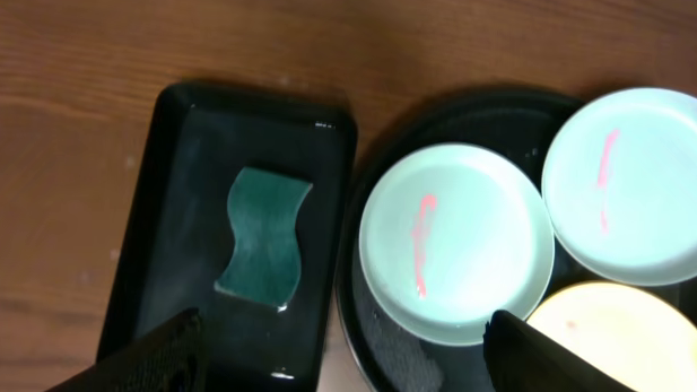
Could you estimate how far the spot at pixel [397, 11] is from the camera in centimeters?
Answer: 39.9 centimetres
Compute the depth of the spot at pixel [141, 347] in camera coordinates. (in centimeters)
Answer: 6.9 centimetres
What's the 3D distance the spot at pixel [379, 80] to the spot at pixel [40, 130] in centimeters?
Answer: 34.9 centimetres
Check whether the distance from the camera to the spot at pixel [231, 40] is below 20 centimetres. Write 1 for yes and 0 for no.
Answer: 0
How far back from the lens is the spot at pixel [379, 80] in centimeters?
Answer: 38.7 centimetres
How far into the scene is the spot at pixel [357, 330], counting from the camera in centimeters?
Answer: 34.1 centimetres
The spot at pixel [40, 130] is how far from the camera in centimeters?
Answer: 36.6 centimetres
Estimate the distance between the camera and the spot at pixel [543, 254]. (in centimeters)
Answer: 34.8 centimetres
